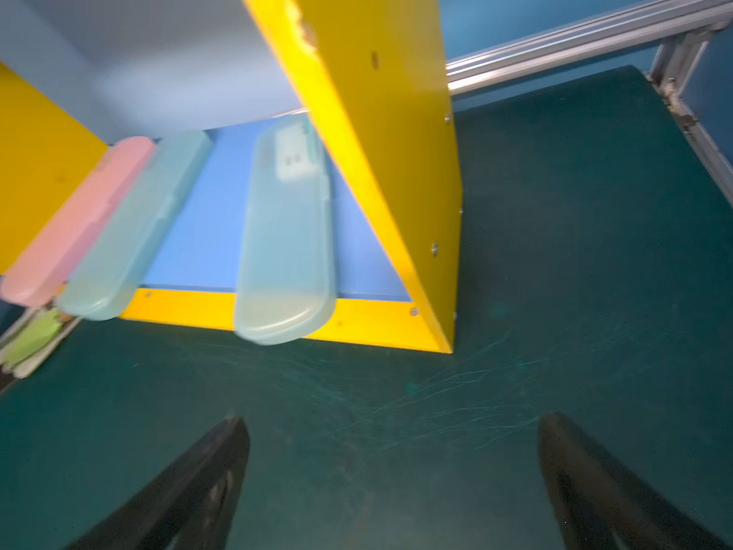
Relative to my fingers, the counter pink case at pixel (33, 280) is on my left.
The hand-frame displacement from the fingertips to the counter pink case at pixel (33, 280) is 14.5 inches left, 2.8 inches down and 8.3 inches forward.
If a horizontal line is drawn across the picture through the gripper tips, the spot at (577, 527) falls below it.
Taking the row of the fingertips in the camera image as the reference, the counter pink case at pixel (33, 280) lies above it.
